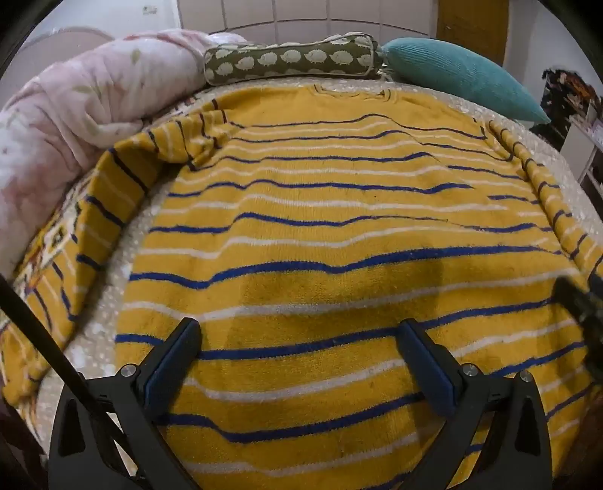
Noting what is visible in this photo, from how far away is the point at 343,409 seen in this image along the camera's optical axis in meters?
0.083

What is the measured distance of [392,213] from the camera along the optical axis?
0.475 ft

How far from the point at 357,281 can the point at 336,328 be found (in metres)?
0.025

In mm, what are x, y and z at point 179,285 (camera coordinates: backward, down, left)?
(-125, 20, 72)

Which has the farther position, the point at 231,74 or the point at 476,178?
the point at 231,74

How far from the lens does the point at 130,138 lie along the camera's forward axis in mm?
140

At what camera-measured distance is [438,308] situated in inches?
4.10

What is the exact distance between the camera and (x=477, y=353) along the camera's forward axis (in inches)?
3.35

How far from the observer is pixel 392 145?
0.197m

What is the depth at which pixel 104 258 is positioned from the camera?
0.144m

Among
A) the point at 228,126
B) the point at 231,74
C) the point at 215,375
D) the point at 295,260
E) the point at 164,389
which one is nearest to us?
the point at 164,389

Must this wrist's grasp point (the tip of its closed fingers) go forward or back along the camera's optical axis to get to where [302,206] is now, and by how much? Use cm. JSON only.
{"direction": "forward", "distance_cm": 2.3}

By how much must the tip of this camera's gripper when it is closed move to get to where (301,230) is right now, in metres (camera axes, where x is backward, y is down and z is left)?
(-0.007, -0.048, -0.001)

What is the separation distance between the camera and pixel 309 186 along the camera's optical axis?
6.58 inches

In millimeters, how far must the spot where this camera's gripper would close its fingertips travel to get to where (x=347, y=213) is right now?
70

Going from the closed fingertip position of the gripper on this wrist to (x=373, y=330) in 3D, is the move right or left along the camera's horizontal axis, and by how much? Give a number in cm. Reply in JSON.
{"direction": "right", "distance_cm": 3.6}

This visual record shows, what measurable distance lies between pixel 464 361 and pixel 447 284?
44 millimetres

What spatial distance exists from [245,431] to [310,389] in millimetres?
37

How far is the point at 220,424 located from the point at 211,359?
0.034m

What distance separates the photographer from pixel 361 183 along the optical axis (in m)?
0.168

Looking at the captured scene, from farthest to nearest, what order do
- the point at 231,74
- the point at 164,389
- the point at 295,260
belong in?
the point at 231,74
the point at 295,260
the point at 164,389

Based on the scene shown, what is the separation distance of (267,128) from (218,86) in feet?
1.277

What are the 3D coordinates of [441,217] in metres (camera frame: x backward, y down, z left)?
(-0.142, -0.025, -0.101)

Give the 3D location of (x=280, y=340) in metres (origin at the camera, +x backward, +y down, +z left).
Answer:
(-0.102, 0.041, 0.009)

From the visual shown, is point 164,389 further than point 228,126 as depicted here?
No

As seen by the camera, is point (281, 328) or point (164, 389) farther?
point (281, 328)

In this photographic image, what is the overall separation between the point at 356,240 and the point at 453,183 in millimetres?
115
